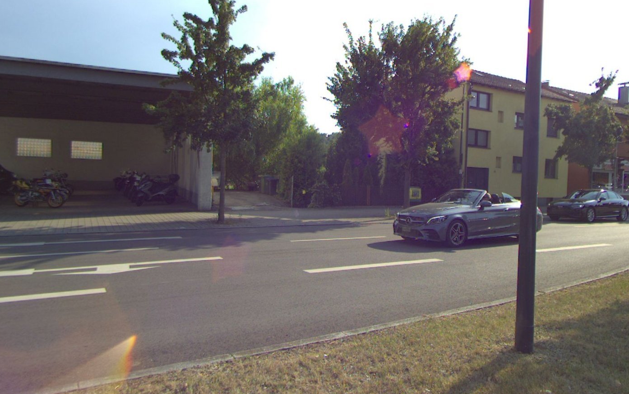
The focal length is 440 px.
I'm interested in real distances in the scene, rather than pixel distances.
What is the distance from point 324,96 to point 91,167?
2198 cm

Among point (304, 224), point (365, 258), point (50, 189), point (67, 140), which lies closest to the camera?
point (365, 258)

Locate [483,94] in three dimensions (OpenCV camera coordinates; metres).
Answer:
(10.56, -6.13, 27.29)

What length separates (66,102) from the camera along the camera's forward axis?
2282 centimetres

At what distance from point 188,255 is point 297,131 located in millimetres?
19310

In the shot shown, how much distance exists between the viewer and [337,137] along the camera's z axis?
27.5m

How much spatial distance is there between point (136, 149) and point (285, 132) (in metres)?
14.2

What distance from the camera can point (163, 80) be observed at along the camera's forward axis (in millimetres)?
14346

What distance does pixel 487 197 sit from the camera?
37.7 ft

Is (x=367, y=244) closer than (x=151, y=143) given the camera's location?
Yes

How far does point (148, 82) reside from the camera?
17.2 meters

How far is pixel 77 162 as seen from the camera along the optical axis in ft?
109

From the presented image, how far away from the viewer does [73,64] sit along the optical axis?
53.2ft

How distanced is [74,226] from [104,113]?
68.2ft

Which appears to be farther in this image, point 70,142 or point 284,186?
point 70,142

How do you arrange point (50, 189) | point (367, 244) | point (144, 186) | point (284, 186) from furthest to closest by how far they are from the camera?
1. point (284, 186)
2. point (144, 186)
3. point (50, 189)
4. point (367, 244)

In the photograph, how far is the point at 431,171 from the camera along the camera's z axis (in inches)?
1002

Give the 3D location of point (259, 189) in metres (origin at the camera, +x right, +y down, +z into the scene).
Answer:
(-3.25, -0.41, 26.34)

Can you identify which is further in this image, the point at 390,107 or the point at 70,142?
the point at 70,142

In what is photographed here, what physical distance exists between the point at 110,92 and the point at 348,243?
49.6 ft

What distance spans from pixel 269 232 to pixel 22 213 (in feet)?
28.8

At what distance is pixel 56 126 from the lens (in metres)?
32.6

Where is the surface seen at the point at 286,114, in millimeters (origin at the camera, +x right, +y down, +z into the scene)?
(-1853, -5218, 29254)
